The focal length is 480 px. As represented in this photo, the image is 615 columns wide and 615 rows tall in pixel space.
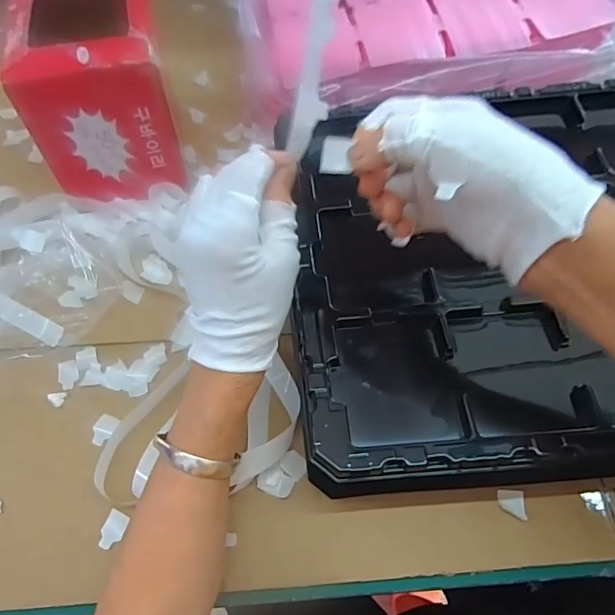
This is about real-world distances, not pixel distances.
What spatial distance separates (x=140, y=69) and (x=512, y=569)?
0.479m

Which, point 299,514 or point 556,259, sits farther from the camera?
point 299,514

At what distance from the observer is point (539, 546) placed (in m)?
0.345

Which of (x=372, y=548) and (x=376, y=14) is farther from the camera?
(x=376, y=14)

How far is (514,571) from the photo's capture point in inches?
13.34

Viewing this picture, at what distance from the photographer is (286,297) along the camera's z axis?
30.2 centimetres

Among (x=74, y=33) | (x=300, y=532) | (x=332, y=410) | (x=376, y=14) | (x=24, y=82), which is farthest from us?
(x=376, y=14)

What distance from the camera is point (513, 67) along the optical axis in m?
0.529

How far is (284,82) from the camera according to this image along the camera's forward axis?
0.495 meters

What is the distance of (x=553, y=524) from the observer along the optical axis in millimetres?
353

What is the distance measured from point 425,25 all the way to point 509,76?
0.102 m

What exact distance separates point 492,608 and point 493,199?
0.470 m

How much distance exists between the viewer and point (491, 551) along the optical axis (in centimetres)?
34.3

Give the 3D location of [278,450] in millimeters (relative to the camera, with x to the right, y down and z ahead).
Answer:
(-24, 115, 370)

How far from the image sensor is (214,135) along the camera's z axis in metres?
0.571

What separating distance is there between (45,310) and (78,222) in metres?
0.107

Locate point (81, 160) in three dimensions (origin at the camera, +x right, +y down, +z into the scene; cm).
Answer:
(-21.4, -13.5, 45.4)

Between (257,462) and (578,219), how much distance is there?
10.21 inches

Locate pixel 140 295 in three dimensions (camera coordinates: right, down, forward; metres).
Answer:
(-0.161, -0.009, 0.450)

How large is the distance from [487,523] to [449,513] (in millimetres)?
27

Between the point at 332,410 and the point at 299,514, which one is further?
the point at 299,514

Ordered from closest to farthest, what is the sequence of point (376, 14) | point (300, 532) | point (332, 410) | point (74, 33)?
point (332, 410)
point (300, 532)
point (74, 33)
point (376, 14)

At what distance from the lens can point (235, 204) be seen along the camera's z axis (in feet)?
0.899
